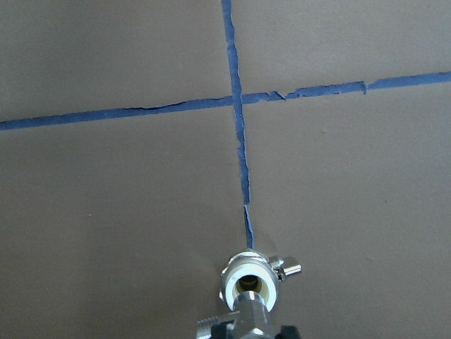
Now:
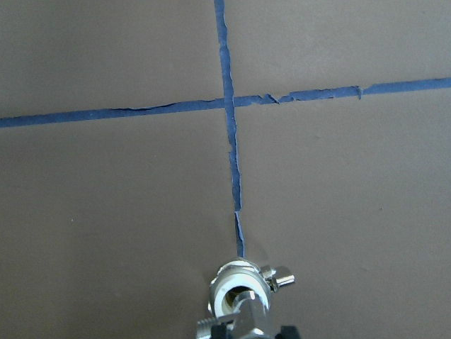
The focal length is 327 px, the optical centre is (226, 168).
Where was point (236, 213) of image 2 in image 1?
[245, 206]
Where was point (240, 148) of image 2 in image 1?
[248, 144]
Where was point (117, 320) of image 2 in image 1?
[134, 308]
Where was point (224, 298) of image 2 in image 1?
[235, 286]
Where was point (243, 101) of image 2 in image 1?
[251, 98]
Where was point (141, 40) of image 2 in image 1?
[151, 40]
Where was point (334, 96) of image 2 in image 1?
[340, 92]
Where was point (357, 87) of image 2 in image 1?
[363, 82]
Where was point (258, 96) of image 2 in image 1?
[265, 93]
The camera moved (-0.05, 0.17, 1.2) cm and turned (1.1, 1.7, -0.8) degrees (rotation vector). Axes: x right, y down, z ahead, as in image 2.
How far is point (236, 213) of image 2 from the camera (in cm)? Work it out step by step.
In image 1: (245, 206)
Lens distortion: small
Corrected for the turn = (245, 206) rotated by (-1.1, -1.7, 0.8) degrees = (235, 213)
Parallax in x = 235 - 236 = -1 px, too small to triangulate
Depth by eye ~ 30.5 cm
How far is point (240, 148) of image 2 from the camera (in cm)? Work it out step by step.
In image 1: (248, 144)
Lens distortion: small
Corrected for the turn = (248, 144) rotated by (-1.1, -1.7, 0.8) degrees = (239, 151)
Parallax in y = 151 - 148 = 3 px, too small to triangulate
Depth by eye ~ 31.3 cm
